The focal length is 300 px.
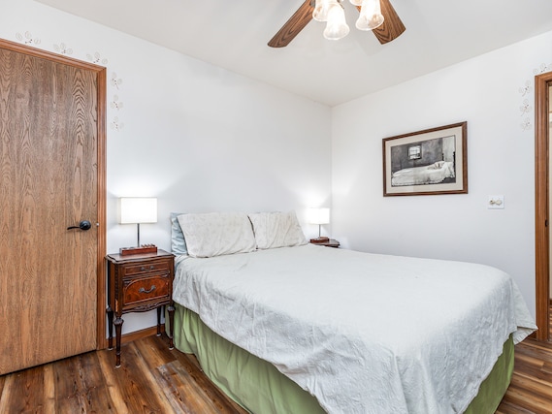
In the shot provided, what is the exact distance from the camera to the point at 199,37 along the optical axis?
250 centimetres

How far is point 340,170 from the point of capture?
402cm

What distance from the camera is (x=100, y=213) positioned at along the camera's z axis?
2290 millimetres

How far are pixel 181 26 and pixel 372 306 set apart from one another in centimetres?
244

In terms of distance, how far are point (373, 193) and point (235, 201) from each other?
1711 millimetres

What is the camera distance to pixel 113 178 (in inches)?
92.9

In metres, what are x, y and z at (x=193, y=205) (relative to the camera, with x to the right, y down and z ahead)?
(-0.78, -0.02, 2.82)

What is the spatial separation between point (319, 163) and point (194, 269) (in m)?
2.41

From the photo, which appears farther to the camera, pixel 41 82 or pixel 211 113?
pixel 211 113

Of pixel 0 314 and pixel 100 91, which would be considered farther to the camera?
pixel 100 91

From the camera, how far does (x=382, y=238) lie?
356 centimetres

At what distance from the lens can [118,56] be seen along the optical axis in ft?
7.92

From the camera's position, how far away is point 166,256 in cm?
224

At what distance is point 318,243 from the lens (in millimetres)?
3590

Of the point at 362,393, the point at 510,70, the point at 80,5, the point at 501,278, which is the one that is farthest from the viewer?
the point at 510,70

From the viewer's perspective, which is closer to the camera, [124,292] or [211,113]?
[124,292]

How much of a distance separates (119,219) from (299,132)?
7.59 ft

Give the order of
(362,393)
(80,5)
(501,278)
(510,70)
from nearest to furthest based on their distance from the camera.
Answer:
(362,393) → (501,278) → (80,5) → (510,70)

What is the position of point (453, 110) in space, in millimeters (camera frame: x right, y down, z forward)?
(1774, -968, 2989)

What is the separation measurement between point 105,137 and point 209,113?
98cm

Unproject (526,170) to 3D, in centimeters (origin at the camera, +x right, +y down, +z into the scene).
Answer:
(213, -31, 255)

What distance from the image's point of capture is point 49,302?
2.09 metres

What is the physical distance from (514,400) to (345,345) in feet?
4.70
